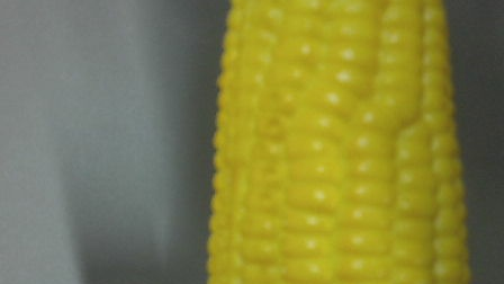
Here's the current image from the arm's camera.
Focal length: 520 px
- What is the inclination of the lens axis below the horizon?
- 81°
